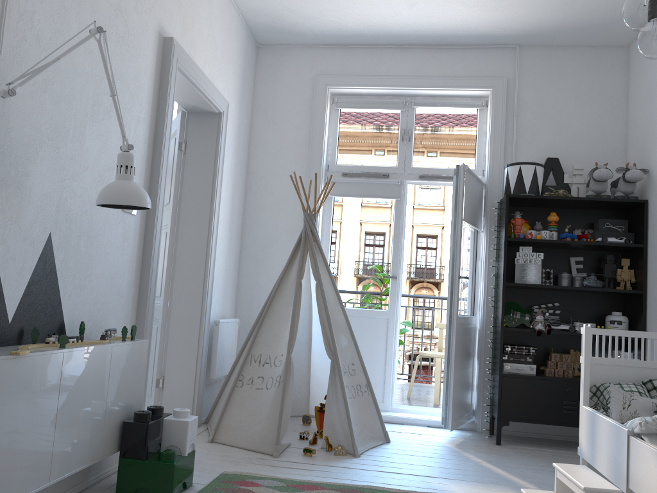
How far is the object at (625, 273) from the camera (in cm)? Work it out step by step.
Edges: (627, 258), (626, 289)
Physical size ≈ 21.3 cm
Size in pixels = sqrt((627 - 626)^2 + (289 - 258)^2) = 31 px
Focal length ≈ 570 px
Depth = focal length * physical size / size in pixels = 570 * 21.3 / 31 = 391.6 cm
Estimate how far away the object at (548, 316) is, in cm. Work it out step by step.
Edges: (531, 315), (560, 315)
Physical size ≈ 20.3 cm
Size in pixels = 560 - 531 = 29 px
Depth = focal length * physical size / size in pixels = 570 * 20.3 / 29 = 399.0 cm
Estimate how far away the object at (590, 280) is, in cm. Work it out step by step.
Edges: (571, 279), (612, 281)
Physical size ≈ 28.3 cm
Size in pixels = sqrt((612 - 571)^2 + (281 - 279)^2) = 41 px
Depth = focal length * physical size / size in pixels = 570 * 28.3 / 41 = 393.4 cm
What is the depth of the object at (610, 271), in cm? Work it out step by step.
Edges: (612, 254), (607, 288)
Physical size ≈ 23.6 cm
Size in pixels = sqrt((612 - 607)^2 + (288 - 254)^2) = 34 px
Depth = focal length * physical size / size in pixels = 570 * 23.6 / 34 = 395.6 cm
